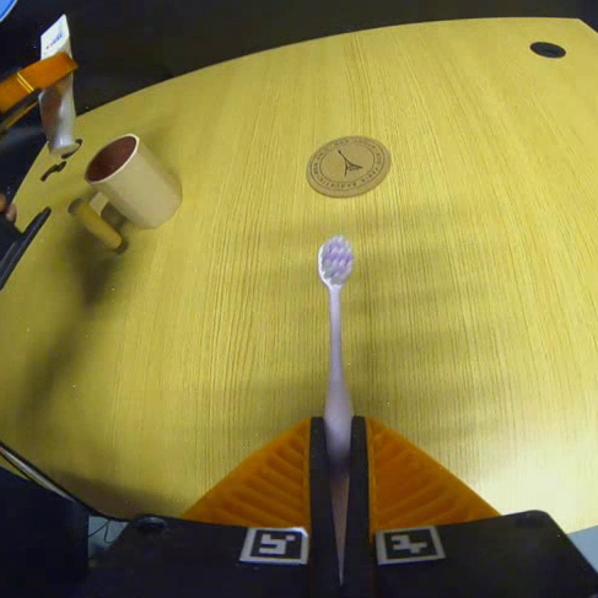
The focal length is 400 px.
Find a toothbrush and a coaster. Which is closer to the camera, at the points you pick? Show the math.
Toothbrush: at (334, 259), depth ≈ 18.7 cm
Coaster: at (350, 165), depth ≈ 40.1 cm
Compare the depths: 18.7 < 40.1
Closer to the camera: toothbrush
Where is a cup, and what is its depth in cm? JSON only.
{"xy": [132, 183], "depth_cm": 36.3}
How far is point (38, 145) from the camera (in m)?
0.687
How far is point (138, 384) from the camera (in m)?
0.322
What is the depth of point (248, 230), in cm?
38.7
